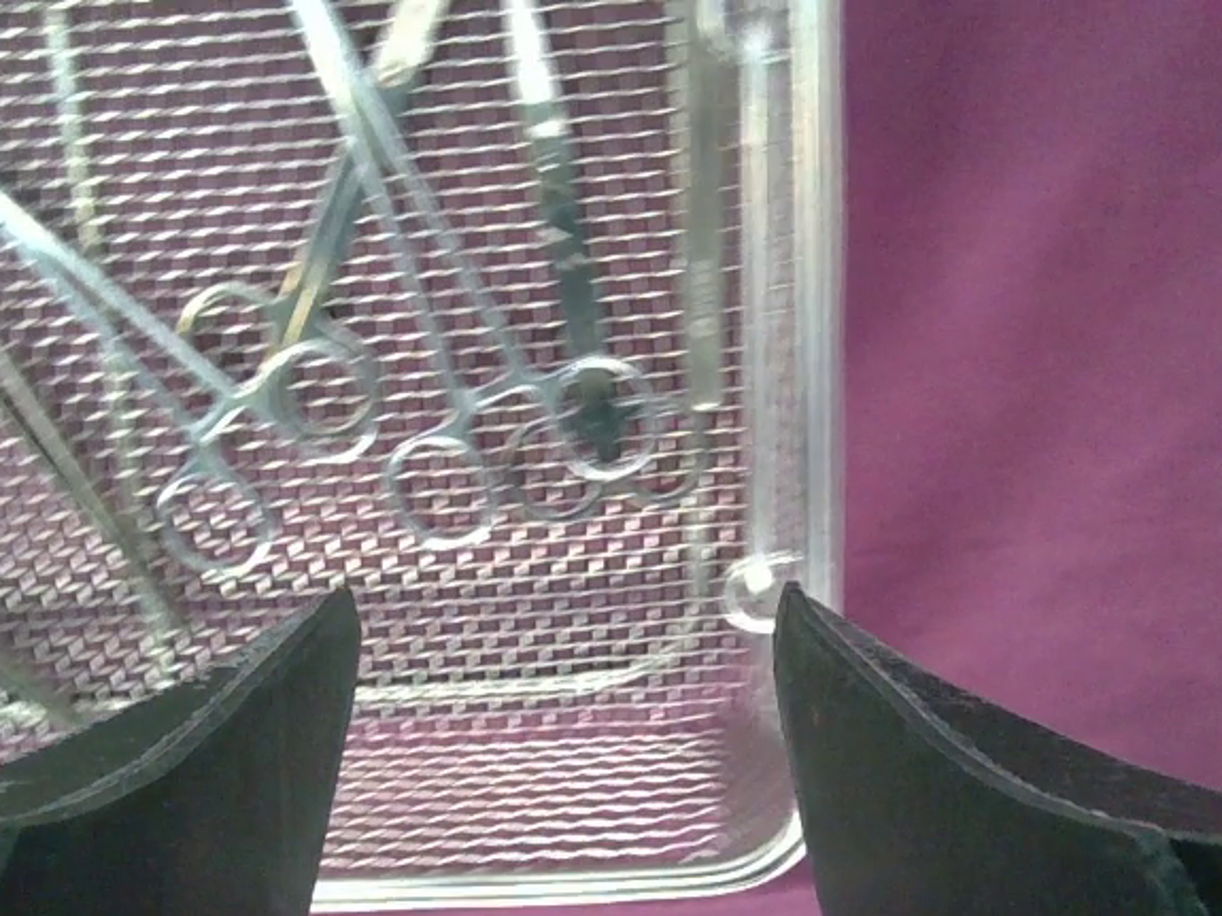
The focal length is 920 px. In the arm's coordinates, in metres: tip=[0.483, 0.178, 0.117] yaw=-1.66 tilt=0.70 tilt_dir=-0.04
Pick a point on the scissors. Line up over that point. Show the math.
Scissors: at (368, 126)
Going straight down, the gripper lands at: (579, 503)
Error right in the image ≈ -0.052 m
Error up in the image ≈ 0.094 m
Image right, in the arm's axes = (cos(yaw), sin(yaw)) = (cos(-1.66), sin(-1.66)) = (-0.089, -0.996)
Image up, in the arm's axes = (-sin(yaw), cos(yaw)) = (0.996, -0.089)
Move = error right × image right + error up × image up = -0.052 × (-0.089, -0.996) + 0.094 × (0.996, -0.089) = (0.098, 0.043) m
New position = tip + move = (0.483, 0.178) + (0.098, 0.043) = (0.581, 0.221) m
Length of the move = √(0.098² + 0.043²) = 0.107 m
Lined up before moving (within 0.02 m)? 0.107 ≥ 0.02, so no
